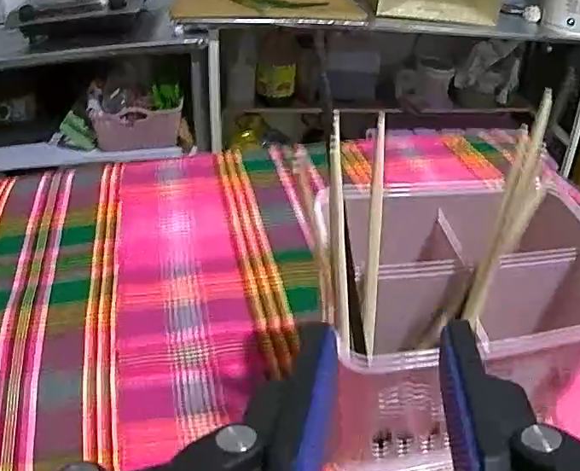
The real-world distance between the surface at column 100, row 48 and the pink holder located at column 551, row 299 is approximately 1018 mm.
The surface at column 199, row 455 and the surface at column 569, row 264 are 254 mm apart.
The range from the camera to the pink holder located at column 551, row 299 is 280 mm.
